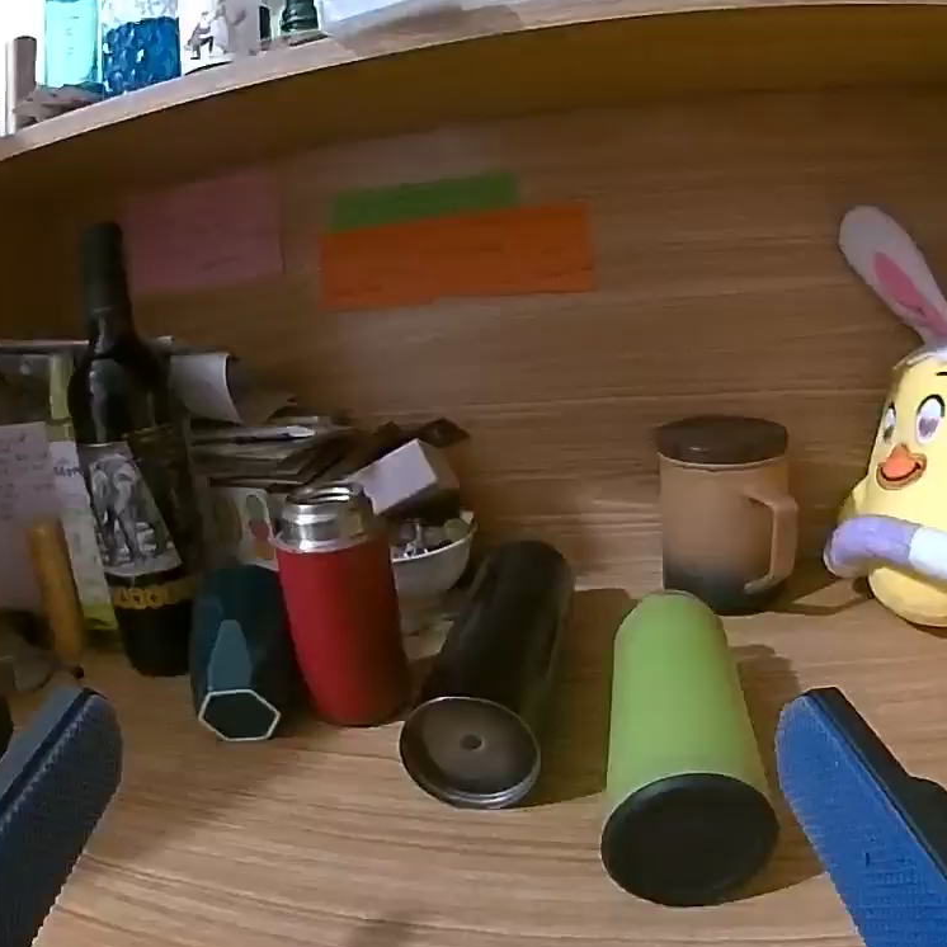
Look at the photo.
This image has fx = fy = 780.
i need to know: does the green cup at column 679, row 743 go farther from the camera or closer to the camera when it's moved to the red flask?
=> farther
Which way, closer to the camera or farther from it, must the green cup at column 679, row 743 be carried to arrive at the dark teal cup at column 239, row 658?
=> farther
Is the red flask less than 100 mm wide? Reply YES or NO.
=> YES
